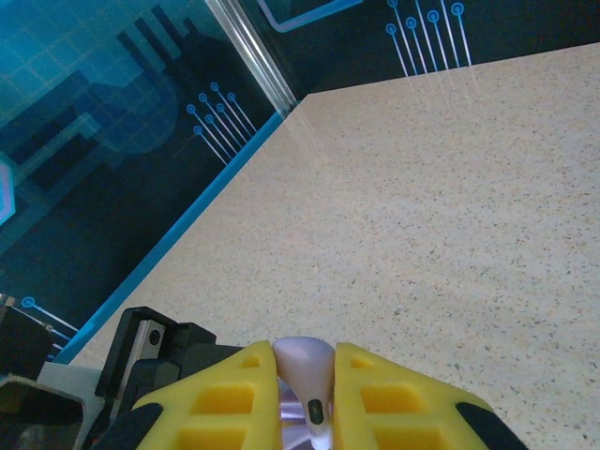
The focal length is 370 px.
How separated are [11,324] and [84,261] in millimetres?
642

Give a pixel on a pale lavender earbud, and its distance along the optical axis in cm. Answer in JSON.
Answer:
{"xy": [305, 367], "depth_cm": 8.3}

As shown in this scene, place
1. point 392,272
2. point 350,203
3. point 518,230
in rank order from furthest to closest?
1. point 350,203
2. point 392,272
3. point 518,230

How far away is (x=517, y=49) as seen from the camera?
0.507 meters

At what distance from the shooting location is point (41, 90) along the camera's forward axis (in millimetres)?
574

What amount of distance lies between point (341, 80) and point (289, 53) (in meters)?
0.131

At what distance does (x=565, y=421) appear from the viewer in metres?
0.226

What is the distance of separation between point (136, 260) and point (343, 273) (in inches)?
18.68

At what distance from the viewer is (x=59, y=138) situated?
59.8 cm

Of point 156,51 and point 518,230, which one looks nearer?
point 518,230

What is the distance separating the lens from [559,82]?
1.422 feet

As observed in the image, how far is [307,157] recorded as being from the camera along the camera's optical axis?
62.7 cm

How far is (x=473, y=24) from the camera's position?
0.517m

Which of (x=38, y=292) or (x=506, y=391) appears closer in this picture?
(x=506, y=391)

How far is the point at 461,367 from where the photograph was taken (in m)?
0.278

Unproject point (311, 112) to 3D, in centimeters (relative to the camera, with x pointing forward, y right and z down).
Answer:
(74.5, 2.1, -23.5)

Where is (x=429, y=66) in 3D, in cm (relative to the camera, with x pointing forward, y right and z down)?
(60.3, 21.2, -26.9)

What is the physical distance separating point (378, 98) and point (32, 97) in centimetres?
56.0
